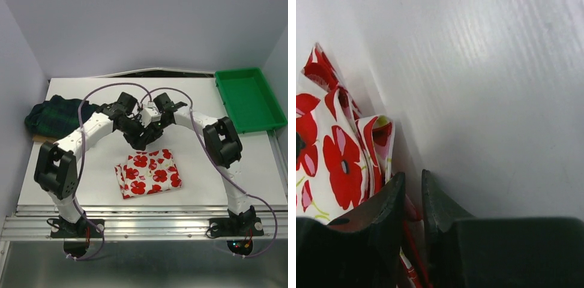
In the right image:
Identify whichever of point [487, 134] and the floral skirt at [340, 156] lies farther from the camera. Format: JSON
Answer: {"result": "floral skirt at [340, 156]"}
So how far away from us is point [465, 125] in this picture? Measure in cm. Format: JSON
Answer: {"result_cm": 12.0}
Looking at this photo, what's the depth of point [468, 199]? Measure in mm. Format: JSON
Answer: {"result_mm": 127}
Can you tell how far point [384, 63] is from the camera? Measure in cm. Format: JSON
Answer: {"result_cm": 14.2}
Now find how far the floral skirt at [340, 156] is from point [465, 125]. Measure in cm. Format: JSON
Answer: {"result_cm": 9.8}
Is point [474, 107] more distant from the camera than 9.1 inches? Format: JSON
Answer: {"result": false}
